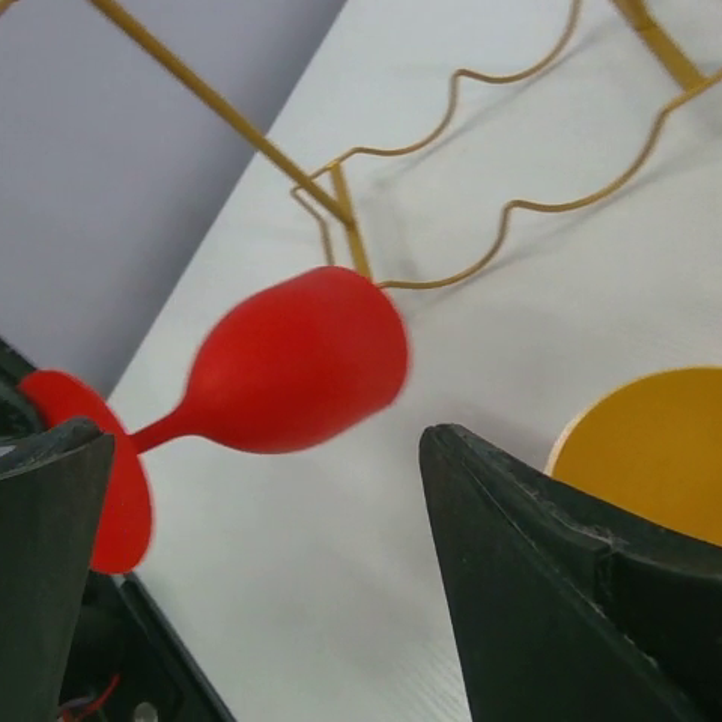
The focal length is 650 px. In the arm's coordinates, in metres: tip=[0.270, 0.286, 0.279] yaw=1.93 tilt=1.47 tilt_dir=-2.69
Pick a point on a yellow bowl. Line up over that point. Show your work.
Yellow bowl: at (707, 447)
Going straight down, the gripper lands at: (628, 613)
Gap right in the image ≈ 0.071 m
Gap up in the image ≈ 0.026 m
Image right, in the arm's axes = (cos(yaw), sin(yaw)) = (cos(1.93), sin(1.93)) = (-0.352, 0.936)
Image up, in the arm's axes = (-sin(yaw), cos(yaw)) = (-0.936, -0.352)
Move = gap right × image right + gap up × image up = 0.071 × (-0.352, 0.936) + 0.026 × (-0.936, -0.352) = (-0.049, 0.057) m
New position = tip + move = (0.270, 0.286) + (-0.049, 0.057) = (0.221, 0.343) m
Distance to move = √((-0.049)² + 0.057²) = 0.075 m
Already lined up (within 0.02 m)? 0.075 ≥ 0.02, so no
